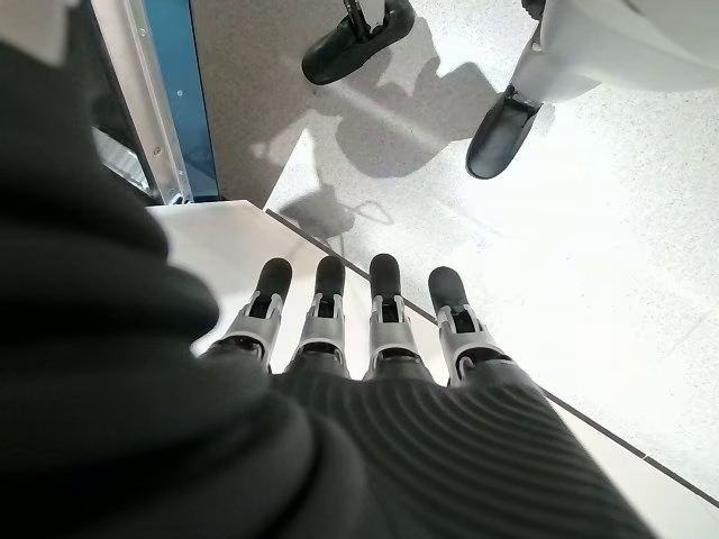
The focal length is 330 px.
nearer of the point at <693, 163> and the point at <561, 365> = point at <693, 163>
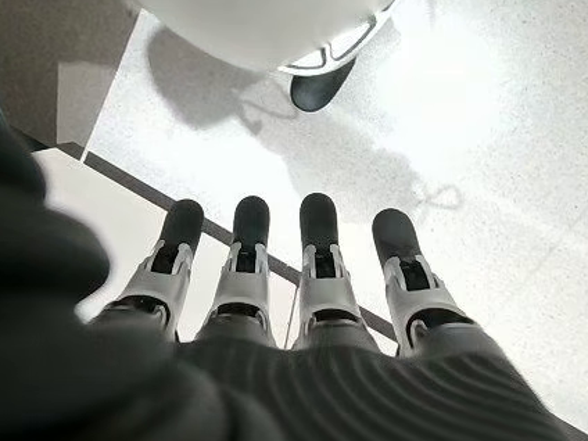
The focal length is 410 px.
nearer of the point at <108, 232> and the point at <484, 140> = point at <108, 232>
